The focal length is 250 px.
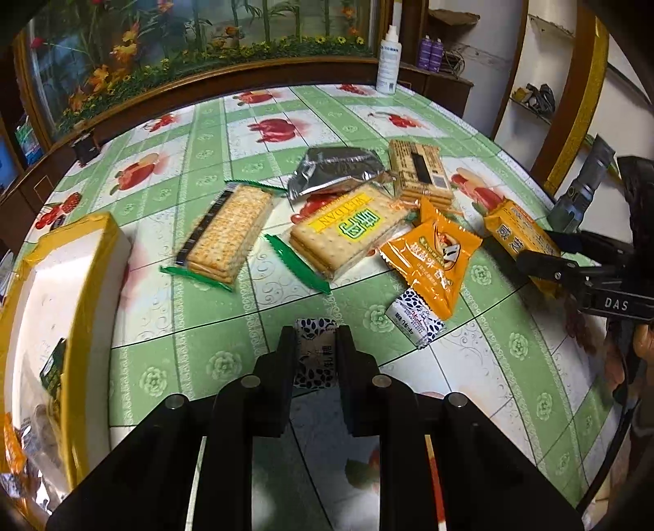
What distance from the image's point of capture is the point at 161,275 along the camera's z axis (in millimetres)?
172

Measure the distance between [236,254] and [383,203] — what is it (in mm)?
116

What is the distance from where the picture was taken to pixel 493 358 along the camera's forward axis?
0.135 m

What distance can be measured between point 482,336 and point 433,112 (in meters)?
0.453

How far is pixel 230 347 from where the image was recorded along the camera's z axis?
0.143 m

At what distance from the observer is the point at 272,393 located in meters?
0.076

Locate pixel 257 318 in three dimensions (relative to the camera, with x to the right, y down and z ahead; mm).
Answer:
(-36, 32, 155)

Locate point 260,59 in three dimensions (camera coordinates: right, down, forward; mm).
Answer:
(-247, -956, 841)

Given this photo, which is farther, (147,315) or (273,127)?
(273,127)

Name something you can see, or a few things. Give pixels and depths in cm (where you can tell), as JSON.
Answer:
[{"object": "silver foil pack", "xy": [331, 172], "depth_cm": 20.7}, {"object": "orange snack bag", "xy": [429, 261], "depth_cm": 15.2}, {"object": "clear cracker pack", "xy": [421, 172]}, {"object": "white spray bottle", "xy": [387, 61], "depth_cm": 38.9}, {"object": "framed flower panel", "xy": [196, 49]}, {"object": "small black-and-white patterned candy", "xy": [314, 351], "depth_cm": 11.6}]

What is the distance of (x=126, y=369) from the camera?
0.416 feet

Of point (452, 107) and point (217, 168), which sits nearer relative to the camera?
point (217, 168)

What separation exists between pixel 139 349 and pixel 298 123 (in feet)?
1.125

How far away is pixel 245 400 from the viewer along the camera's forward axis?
6.9 centimetres

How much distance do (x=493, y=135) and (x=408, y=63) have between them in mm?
656

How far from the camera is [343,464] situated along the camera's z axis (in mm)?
104

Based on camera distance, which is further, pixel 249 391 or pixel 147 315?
pixel 147 315

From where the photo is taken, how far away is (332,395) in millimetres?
128
